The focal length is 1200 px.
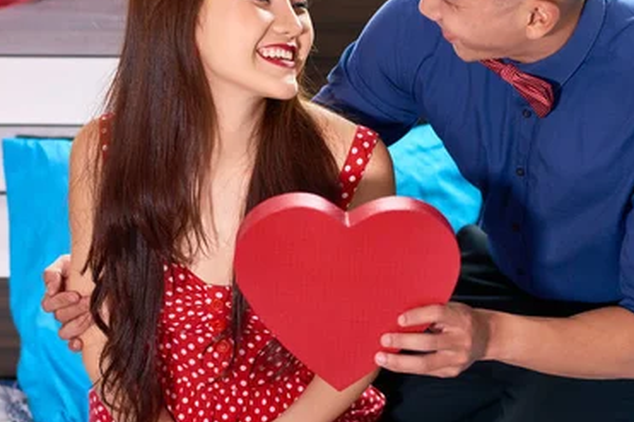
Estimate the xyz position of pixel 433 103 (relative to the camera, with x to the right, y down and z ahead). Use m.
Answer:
(0.17, -0.16, 1.76)

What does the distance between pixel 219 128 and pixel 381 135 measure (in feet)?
1.03

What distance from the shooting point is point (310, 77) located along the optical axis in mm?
2369

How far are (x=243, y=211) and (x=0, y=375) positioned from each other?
3.07 ft

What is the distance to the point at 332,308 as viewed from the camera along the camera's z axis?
1.42 meters

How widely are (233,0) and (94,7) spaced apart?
836 mm

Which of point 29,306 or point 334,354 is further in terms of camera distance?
point 29,306

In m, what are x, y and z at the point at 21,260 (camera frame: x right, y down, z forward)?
(-0.53, 0.09, 2.15)

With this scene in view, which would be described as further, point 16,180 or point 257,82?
point 16,180

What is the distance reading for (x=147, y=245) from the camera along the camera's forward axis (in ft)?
5.35

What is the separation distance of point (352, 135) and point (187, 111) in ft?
0.80

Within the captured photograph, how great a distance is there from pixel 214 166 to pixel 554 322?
0.52 m

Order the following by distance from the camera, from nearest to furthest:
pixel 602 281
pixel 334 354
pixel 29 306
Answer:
pixel 334 354 < pixel 602 281 < pixel 29 306

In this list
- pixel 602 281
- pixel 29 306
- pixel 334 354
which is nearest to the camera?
pixel 334 354

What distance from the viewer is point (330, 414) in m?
1.61

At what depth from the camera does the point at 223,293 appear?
165cm

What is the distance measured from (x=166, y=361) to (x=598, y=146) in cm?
65

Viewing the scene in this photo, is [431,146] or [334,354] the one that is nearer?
[334,354]

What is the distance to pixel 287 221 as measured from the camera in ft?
4.42

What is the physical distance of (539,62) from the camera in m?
1.59

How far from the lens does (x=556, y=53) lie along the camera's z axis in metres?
1.58

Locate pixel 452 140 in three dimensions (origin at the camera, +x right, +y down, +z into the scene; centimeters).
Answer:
(20, -10, 178)

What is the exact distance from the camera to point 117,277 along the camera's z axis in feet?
5.33
